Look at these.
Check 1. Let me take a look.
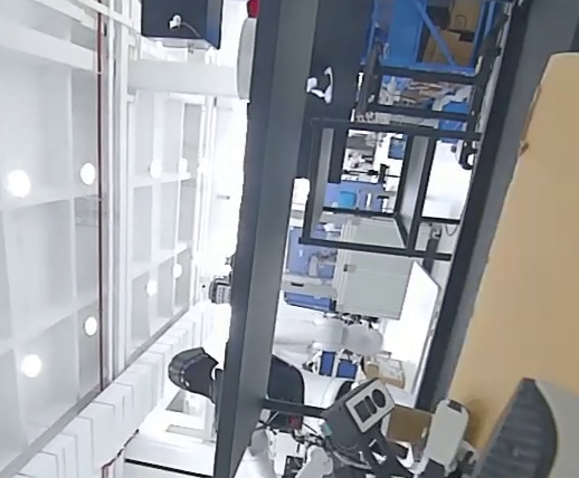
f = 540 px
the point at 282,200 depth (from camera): 0.84 metres.
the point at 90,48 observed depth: 5.53 metres.
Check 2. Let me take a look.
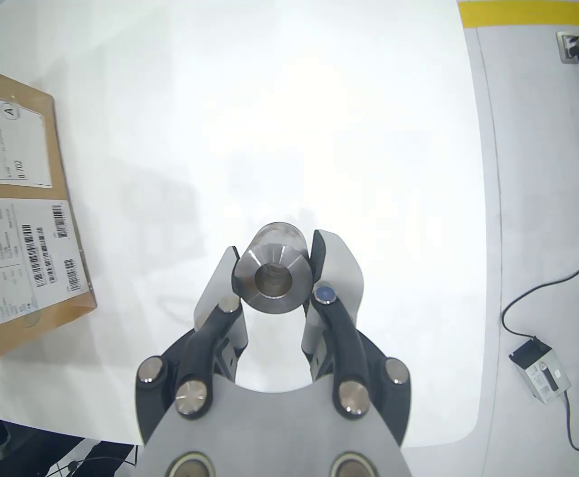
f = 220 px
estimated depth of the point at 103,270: 0.23 metres.
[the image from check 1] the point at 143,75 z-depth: 5.67 metres.
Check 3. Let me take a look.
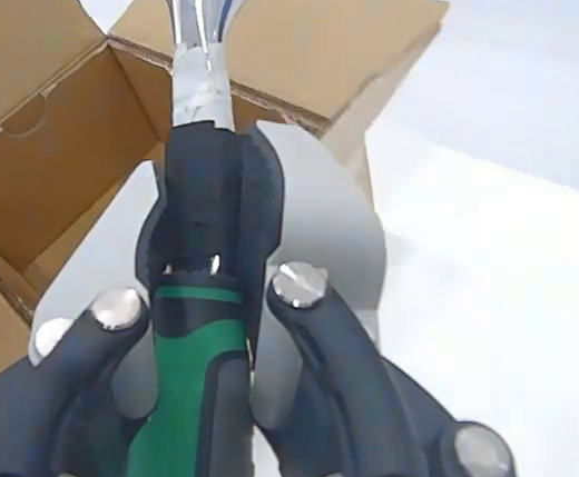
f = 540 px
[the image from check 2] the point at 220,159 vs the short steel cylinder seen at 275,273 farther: The point at 220,159.
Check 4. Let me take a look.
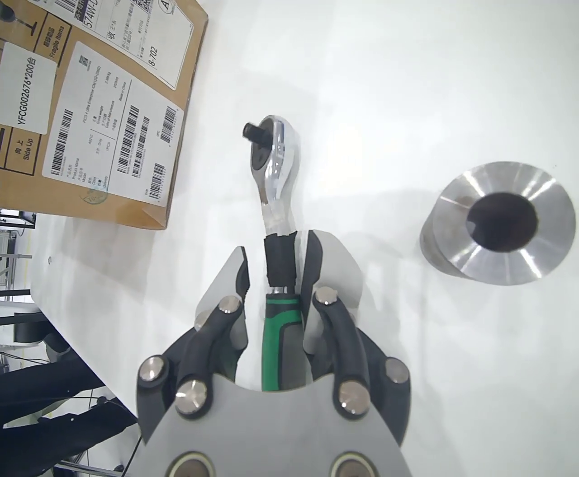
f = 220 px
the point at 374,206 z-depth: 0.13 metres.
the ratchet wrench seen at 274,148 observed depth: 0.14 metres.
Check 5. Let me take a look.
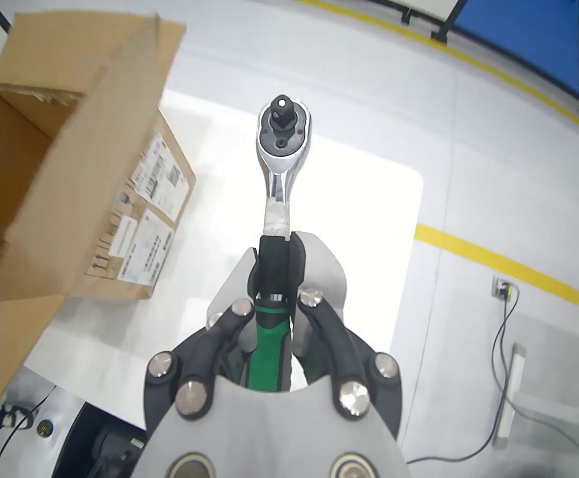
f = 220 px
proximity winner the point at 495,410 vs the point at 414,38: The point at 495,410.
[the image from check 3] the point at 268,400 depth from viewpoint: 0.09 metres.
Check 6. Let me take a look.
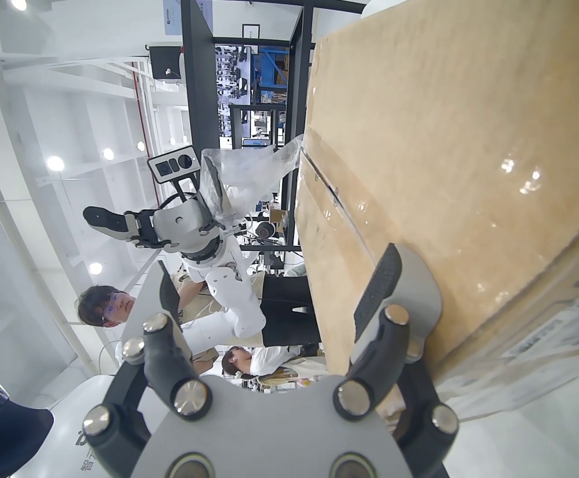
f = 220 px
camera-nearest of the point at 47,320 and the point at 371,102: The point at 371,102.
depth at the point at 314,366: 1.32 metres.
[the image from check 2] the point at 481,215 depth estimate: 0.18 metres.
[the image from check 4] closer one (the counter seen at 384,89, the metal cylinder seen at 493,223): The metal cylinder.
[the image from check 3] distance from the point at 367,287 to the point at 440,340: 0.36 metres.
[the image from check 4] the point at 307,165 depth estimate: 0.15 metres.
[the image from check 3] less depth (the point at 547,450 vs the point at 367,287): The point at 367,287.
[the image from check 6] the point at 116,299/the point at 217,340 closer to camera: The point at 217,340.
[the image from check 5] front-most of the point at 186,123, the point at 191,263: The point at 191,263.
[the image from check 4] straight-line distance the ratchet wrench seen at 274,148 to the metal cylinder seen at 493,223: 0.12 metres.
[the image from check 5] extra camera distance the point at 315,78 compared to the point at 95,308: 1.03 metres.
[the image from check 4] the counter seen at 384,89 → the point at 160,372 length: 0.18 metres.
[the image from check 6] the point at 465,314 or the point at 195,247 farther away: The point at 195,247.
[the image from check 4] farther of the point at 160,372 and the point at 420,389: The point at 420,389.
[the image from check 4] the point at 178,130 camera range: 0.22 metres.
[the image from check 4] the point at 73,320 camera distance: 0.34 metres.
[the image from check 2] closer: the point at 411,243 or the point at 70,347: The point at 411,243.
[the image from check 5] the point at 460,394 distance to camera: 0.86 metres.
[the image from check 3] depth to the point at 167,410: 0.11 metres.
